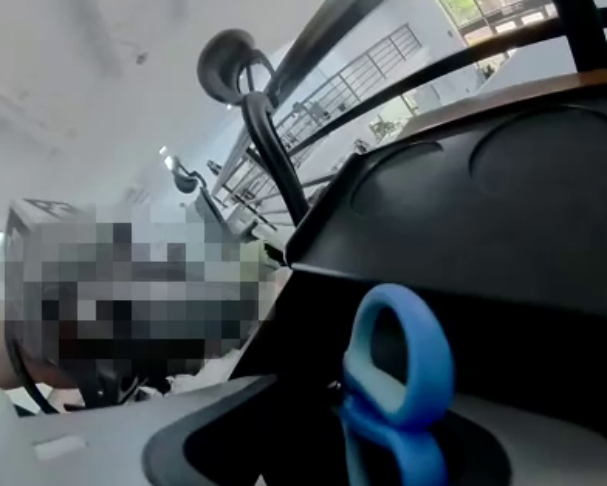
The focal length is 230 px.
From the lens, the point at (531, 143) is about 3.5 inches away.
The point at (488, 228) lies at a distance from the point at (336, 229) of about 4.5 inches.
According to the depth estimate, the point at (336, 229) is 7.3 inches from the camera.
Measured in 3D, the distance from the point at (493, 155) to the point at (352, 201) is 4.4 inches.
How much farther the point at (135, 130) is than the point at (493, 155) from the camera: 132.9 inches.
